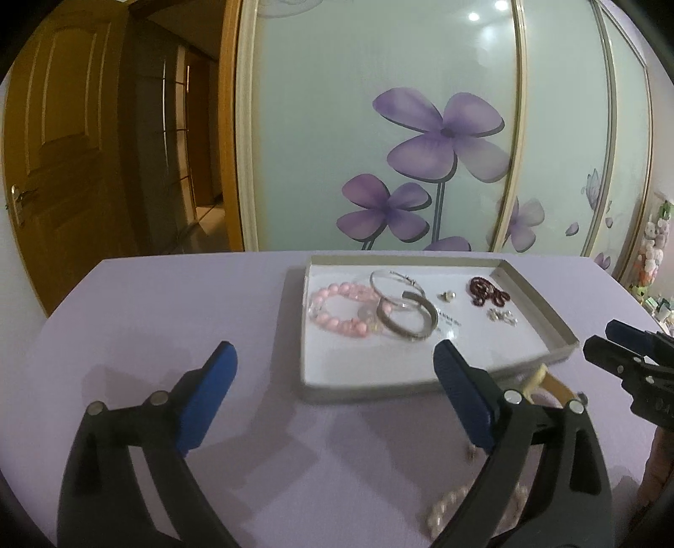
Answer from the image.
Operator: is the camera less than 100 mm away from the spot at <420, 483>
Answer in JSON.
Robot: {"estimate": false}
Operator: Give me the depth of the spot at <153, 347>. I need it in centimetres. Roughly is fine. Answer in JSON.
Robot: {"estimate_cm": 21}
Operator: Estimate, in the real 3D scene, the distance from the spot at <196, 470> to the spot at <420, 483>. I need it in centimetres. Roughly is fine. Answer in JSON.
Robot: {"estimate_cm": 15}
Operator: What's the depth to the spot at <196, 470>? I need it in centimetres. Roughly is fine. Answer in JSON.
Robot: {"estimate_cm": 12}
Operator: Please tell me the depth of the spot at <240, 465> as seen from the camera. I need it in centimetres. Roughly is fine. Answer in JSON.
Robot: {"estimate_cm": 13}
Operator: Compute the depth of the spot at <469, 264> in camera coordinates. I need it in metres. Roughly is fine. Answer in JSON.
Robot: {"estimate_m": 0.34}
